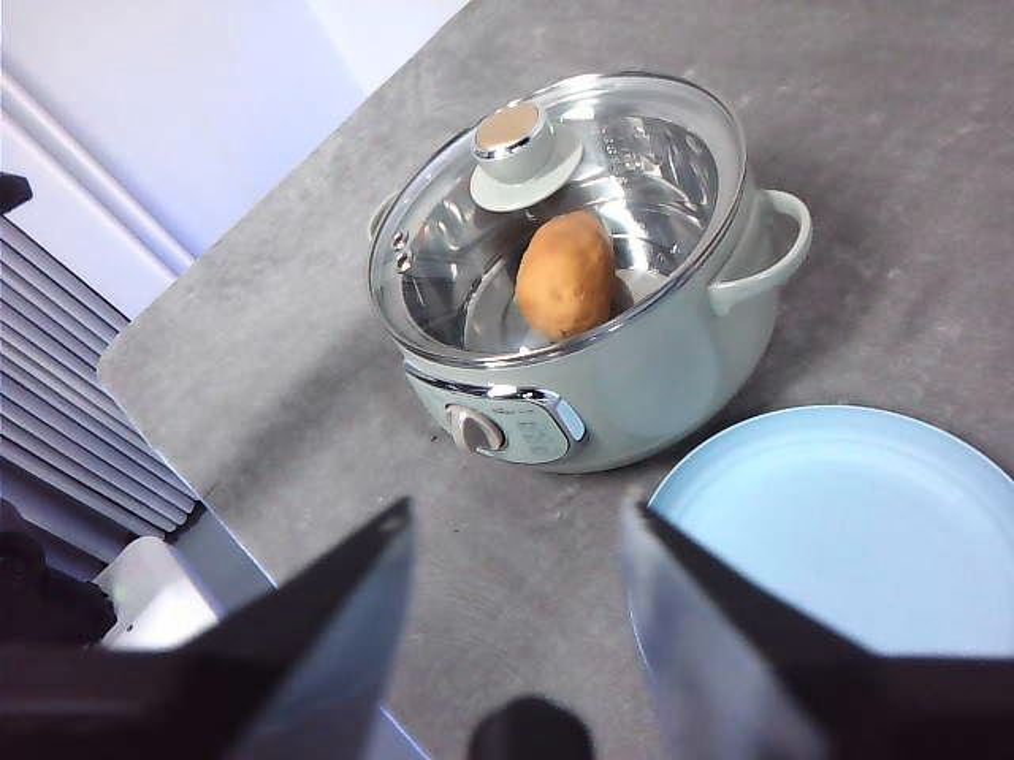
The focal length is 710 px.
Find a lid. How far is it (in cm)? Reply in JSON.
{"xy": [636, 149], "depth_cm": 47.4}
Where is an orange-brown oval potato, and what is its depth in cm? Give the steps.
Location: (564, 285)
Edges: (514, 292), (614, 259)
Apparent size = sqrt((614 - 514)^2 + (292 - 259)^2) = 105 px
Real size ≈ 6.7 cm
Distance = focal length * real size / apparent size = 710 * 6.7 / 105 = 45.3 cm
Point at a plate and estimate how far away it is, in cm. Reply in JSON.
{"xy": [857, 513], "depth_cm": 38.4}
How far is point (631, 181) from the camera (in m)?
0.493
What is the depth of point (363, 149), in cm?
85.4
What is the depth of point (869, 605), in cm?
35.7
